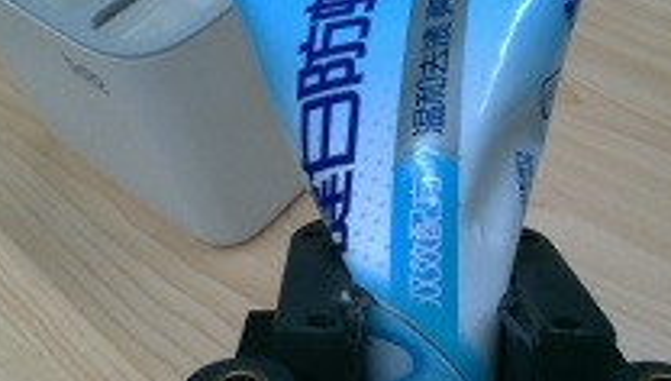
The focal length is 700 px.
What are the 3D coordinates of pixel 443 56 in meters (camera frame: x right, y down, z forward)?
(0.013, -0.016, 0.085)

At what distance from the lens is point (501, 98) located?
8.5cm

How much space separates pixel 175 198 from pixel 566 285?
0.220m

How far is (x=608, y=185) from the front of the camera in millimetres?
302

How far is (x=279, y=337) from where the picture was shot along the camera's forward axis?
2.99 inches

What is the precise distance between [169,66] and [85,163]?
14.5cm

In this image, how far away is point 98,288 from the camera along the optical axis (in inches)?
11.82

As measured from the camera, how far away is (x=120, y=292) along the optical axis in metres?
0.298

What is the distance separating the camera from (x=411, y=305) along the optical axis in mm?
83

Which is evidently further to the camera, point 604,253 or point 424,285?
point 604,253

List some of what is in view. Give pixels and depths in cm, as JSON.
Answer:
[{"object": "white holder", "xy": [111, 43], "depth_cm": 22.0}, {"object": "tube", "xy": [424, 140], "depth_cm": 8.4}]

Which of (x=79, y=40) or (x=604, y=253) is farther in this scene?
(x=604, y=253)

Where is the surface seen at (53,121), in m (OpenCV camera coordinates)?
(-0.128, -0.031, 0.326)

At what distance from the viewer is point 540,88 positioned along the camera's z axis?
0.087 metres

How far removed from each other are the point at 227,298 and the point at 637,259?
168mm

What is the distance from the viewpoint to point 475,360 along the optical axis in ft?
0.272

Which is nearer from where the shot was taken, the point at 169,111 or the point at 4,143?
the point at 169,111

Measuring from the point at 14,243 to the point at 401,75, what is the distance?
0.284 metres
